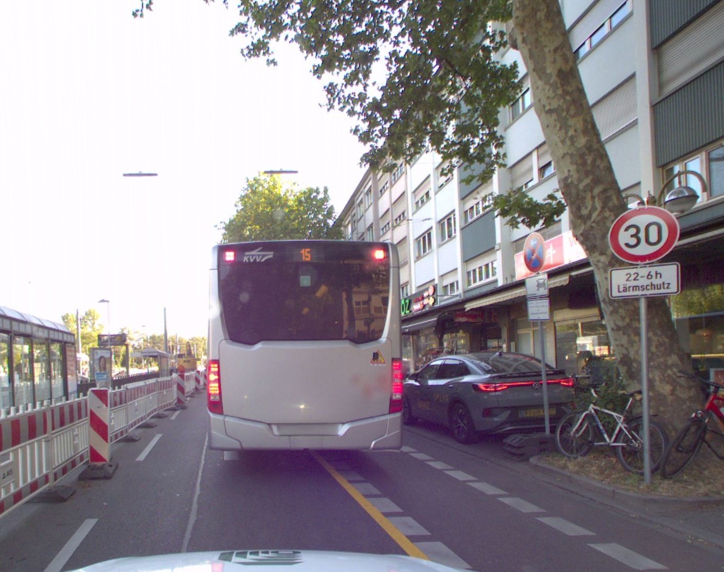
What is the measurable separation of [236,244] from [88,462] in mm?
3938

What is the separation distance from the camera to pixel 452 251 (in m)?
26.6

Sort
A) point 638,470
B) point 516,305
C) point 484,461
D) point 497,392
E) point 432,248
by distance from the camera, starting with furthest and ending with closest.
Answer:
point 432,248
point 516,305
point 497,392
point 484,461
point 638,470

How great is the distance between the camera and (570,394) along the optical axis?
323 inches

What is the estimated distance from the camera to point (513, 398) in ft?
28.8

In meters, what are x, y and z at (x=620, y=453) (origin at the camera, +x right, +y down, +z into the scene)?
(3.09, 2.07, 6.81)

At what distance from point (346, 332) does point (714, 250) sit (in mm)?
9241

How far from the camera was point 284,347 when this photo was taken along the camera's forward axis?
6.25 meters

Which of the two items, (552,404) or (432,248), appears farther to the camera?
(432,248)

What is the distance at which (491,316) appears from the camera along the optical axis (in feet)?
73.8

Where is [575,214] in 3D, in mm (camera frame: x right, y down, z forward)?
(2427, -779, 6893)

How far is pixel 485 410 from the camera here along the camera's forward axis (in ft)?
29.0

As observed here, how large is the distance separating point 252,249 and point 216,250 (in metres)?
0.46

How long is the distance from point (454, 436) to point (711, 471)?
422 centimetres

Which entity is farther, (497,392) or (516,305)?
(516,305)

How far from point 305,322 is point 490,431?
416 cm

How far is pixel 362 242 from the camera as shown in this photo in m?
6.79

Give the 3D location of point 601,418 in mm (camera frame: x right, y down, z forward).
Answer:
(3025, 1747, 7249)

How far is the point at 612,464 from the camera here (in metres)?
6.68

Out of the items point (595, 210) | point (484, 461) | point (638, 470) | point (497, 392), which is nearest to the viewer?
point (638, 470)

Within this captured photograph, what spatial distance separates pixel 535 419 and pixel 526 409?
20 centimetres

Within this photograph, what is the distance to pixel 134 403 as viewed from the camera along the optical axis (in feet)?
32.4

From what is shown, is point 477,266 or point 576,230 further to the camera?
point 477,266
